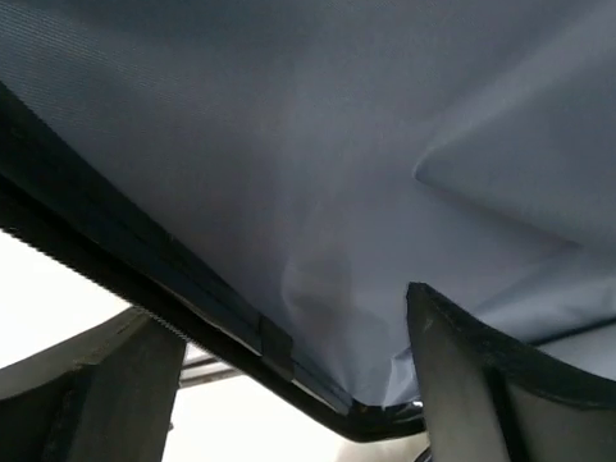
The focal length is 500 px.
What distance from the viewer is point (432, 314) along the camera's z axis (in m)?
0.114

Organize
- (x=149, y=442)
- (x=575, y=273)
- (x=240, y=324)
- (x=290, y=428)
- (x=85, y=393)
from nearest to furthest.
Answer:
(x=85, y=393) → (x=149, y=442) → (x=240, y=324) → (x=575, y=273) → (x=290, y=428)

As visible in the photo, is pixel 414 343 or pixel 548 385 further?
pixel 414 343

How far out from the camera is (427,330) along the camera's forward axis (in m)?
0.120

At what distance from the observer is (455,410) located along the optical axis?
0.096m

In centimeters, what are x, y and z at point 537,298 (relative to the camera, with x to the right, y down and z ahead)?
(14.7, 4.3, 31.6)

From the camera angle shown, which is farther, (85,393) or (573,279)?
(573,279)

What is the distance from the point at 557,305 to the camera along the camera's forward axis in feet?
1.045

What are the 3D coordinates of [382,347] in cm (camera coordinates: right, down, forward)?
(4.3, 6.7, 28.6)

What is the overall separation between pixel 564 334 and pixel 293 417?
246mm

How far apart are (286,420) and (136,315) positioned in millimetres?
372

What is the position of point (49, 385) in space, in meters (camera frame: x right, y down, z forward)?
(-0.039, 0.023, 0.075)

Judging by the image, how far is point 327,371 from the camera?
0.267m

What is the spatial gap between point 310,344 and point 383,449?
24.1cm

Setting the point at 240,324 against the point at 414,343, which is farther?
the point at 240,324

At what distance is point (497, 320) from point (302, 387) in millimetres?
152

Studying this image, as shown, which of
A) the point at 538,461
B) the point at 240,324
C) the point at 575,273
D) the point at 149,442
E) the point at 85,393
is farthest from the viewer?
the point at 575,273

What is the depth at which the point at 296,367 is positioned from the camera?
0.221m

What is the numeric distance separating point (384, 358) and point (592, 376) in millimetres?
231

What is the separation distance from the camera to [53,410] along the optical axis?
2.87 inches

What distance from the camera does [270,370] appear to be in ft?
0.661

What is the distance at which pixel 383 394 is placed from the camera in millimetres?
326

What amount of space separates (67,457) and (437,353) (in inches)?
2.91
